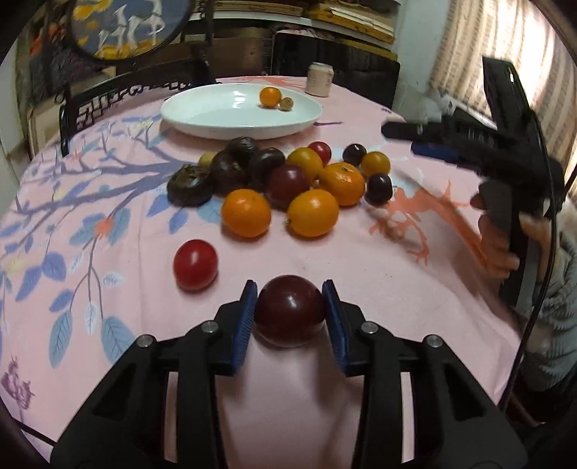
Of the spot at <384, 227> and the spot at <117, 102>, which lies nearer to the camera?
spot at <384, 227>
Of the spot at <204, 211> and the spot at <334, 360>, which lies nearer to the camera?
spot at <334, 360>
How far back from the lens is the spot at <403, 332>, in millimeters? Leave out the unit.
123
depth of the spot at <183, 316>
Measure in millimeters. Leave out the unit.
117
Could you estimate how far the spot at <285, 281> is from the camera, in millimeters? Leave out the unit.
108
